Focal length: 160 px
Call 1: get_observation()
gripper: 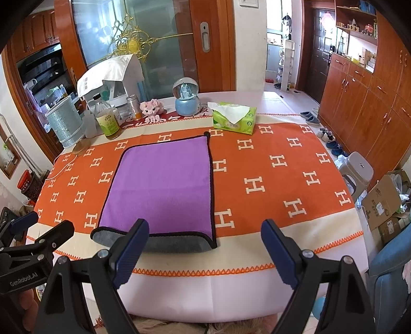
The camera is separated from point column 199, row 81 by 29.7 inches.
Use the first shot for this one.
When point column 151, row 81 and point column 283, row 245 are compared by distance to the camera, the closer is point column 283, row 245.
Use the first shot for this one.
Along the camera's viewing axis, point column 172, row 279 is 9.7 inches out.
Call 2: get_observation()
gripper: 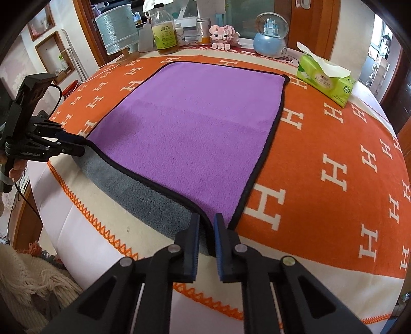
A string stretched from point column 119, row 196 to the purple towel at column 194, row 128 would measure 5.1 inches.
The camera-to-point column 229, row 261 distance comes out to 2.8 inches.
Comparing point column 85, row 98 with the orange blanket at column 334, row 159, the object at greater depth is point column 85, row 98.
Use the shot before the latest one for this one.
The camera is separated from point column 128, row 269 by 2.9 inches.
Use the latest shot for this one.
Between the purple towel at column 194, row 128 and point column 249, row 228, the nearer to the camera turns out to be point column 249, row 228.
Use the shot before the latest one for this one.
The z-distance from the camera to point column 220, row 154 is 17.9 inches.
